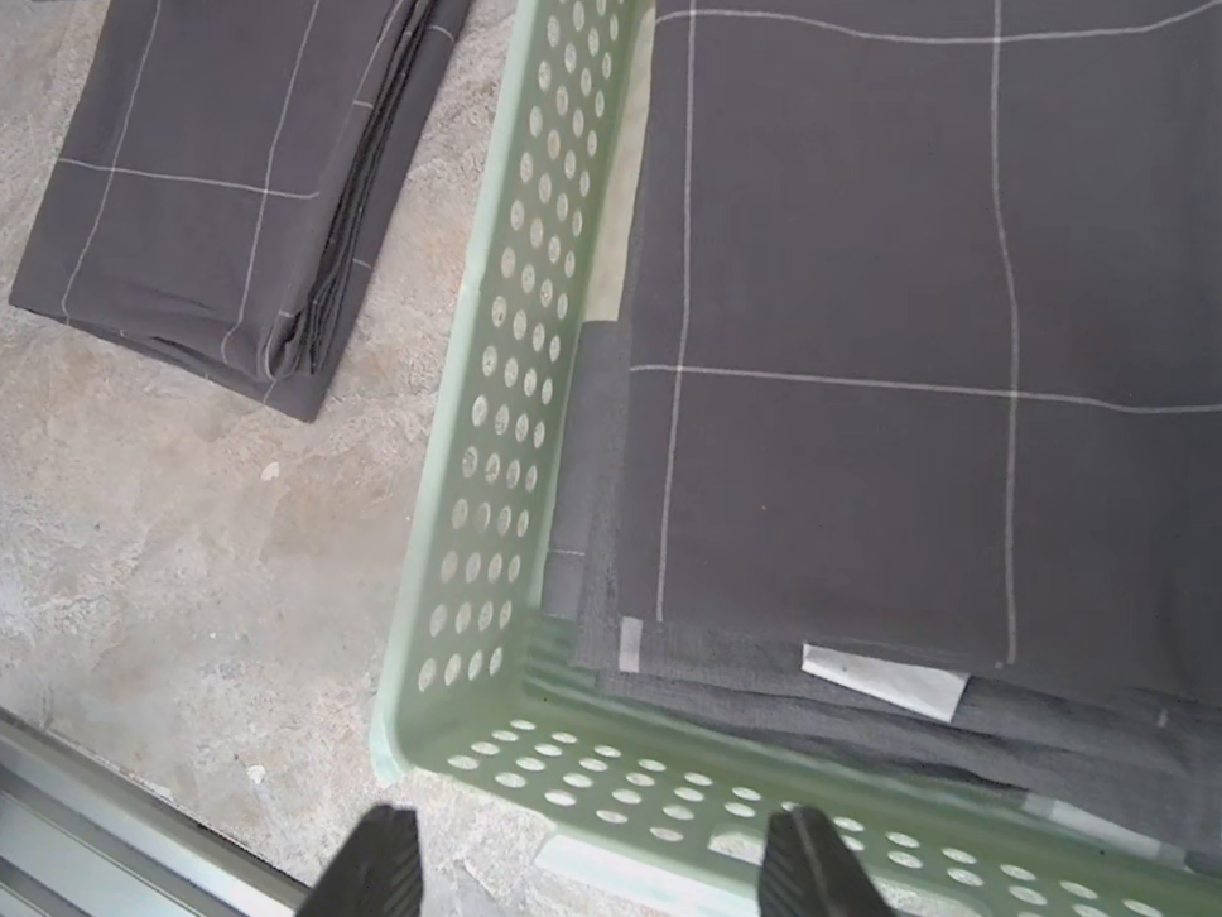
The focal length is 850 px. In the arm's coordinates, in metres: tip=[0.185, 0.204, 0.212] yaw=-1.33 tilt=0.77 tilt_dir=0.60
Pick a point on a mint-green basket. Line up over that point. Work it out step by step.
Mint-green basket: pixel (542, 109)
Where the gripper would land: (781, 676)
Gap right in the picture ≈ -0.064 m
Gap up in the picture ≈ 0.161 m
Picture right, in the arm's axes = (cos(yaw), sin(yaw)) = (cos(-1.33), sin(-1.33)) = (0.238, -0.971)
Picture up, in the arm's axes = (-sin(yaw), cos(yaw)) = (0.971, 0.238)
Move = gap right × picture right + gap up × picture up = -0.064 × (0.238, -0.971) + 0.161 × (0.971, 0.238) = (0.141, 0.100) m
Goal = tip + move = (0.185, 0.204) + (0.141, 0.100) = (0.326, 0.304) m
Distance to move = √(0.141² + 0.100²) = 0.173 m
Lined up before the move (within 0.02 m)? 0.173 ≥ 0.02, so no
